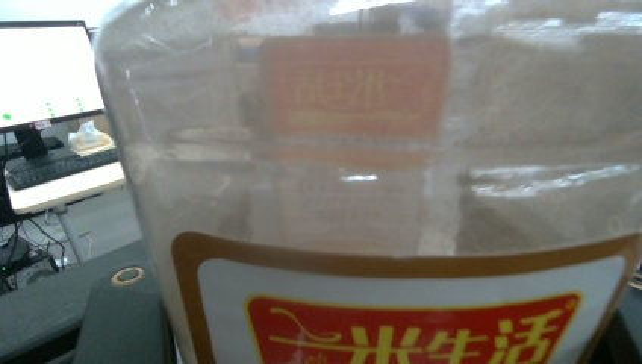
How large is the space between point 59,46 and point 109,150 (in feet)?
1.367

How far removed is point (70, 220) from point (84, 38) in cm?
74.8

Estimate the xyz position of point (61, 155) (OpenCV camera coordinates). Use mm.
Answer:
(-1062, -108, 1335)

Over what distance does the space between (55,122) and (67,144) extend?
0.205 metres

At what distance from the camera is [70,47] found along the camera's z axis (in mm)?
1248

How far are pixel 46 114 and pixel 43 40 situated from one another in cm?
26.7

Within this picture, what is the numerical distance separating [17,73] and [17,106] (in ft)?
0.382

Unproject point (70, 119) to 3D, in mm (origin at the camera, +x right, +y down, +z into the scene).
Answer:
(-991, -249, 1291)

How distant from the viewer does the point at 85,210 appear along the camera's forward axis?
1.425 meters

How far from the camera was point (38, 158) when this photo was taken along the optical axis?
4.324 ft

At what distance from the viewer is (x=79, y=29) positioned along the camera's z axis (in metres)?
1.260

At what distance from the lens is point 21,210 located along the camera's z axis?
96.9 centimetres

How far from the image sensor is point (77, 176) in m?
1.164

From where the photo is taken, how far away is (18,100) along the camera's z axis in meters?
1.174

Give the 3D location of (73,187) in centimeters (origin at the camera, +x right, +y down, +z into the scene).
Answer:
(-82.6, 1.9, 109.0)

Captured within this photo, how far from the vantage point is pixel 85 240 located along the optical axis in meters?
1.458

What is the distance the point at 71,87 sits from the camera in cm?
127.1

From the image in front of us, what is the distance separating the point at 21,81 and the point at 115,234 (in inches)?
28.48
